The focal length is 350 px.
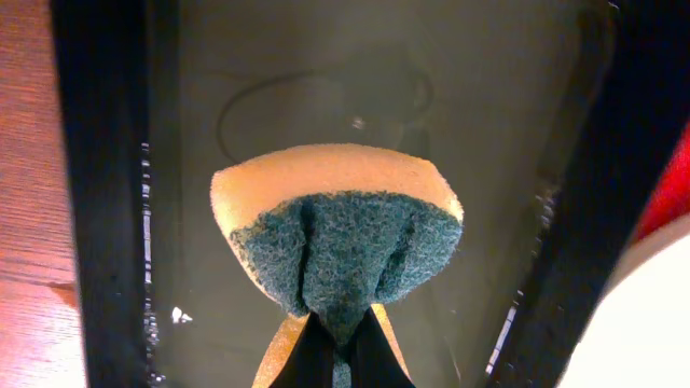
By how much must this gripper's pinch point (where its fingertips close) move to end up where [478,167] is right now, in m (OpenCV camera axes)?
(0.056, -0.045, 0.050)

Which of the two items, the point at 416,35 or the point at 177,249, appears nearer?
the point at 416,35

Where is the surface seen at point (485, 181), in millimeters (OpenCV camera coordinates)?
(59, -6, 147)

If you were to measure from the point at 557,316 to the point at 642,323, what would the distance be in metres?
0.060

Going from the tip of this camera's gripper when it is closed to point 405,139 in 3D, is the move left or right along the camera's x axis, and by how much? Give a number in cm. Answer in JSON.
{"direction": "right", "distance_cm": 2.6}

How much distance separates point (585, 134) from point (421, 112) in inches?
2.51

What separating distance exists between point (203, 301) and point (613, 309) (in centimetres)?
19.6

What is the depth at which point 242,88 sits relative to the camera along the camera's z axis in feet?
0.465

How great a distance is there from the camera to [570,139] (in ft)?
0.454

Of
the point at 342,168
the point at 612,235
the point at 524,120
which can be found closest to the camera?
the point at 342,168

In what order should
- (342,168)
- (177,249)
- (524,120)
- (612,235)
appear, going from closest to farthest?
(342,168) → (612,235) → (524,120) → (177,249)

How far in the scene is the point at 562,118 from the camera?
13.7 centimetres

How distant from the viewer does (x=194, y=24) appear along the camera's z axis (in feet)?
0.443

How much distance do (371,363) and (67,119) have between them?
0.393ft

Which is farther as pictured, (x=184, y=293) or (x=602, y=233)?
(x=184, y=293)

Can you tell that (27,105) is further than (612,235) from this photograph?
Yes

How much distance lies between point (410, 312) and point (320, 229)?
0.380 feet

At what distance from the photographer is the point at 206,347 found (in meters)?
0.185

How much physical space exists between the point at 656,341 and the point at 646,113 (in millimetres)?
120

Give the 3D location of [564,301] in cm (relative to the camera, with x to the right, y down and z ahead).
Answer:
(8.5, 4.1, 13.5)

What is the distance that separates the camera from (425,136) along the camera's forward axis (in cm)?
14.3

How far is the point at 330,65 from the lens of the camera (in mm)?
137

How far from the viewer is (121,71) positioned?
0.419 ft

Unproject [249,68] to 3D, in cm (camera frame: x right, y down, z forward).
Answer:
(-3.8, -5.0, 13.9)

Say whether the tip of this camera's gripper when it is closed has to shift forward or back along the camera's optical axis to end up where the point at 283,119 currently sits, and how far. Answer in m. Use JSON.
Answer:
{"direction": "forward", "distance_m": 0.049}

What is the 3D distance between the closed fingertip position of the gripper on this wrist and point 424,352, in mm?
102

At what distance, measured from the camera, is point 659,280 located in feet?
0.499
